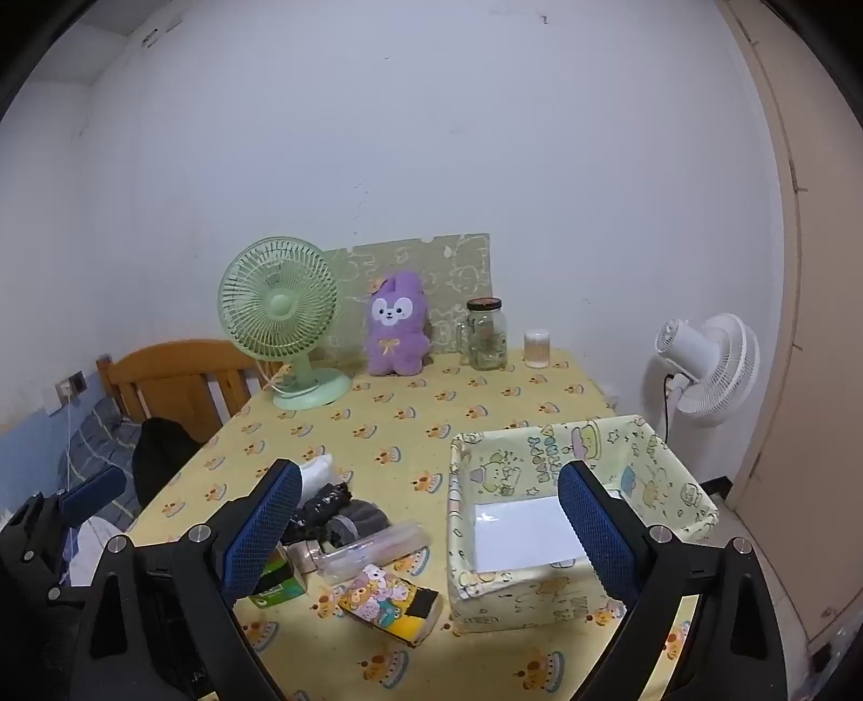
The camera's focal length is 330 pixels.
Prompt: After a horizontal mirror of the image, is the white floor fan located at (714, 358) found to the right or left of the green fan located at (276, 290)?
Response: left

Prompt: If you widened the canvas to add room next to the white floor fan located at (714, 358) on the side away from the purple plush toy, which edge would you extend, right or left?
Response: right

